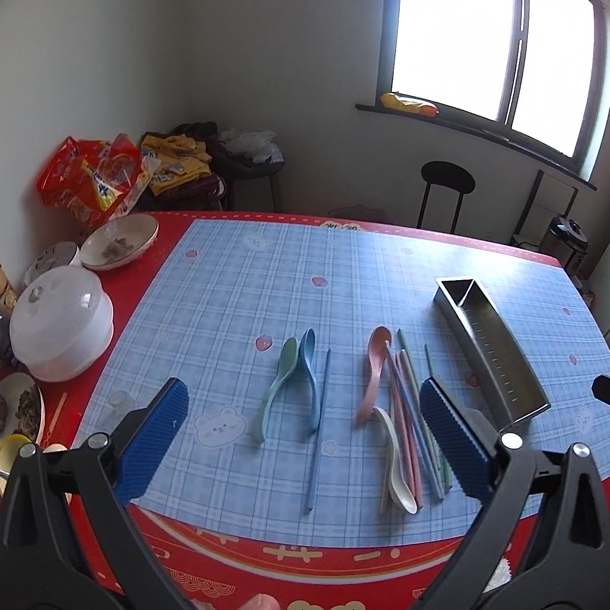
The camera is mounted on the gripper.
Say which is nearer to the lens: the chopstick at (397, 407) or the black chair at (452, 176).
chopstick
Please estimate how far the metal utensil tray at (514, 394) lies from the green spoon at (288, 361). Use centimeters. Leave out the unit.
36.2
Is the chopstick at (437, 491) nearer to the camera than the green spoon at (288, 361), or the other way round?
chopstick
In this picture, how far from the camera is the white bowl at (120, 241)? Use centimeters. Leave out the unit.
55.4
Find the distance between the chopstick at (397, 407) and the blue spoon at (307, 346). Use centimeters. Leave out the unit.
14.9
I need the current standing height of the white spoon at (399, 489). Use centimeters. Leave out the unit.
2.7
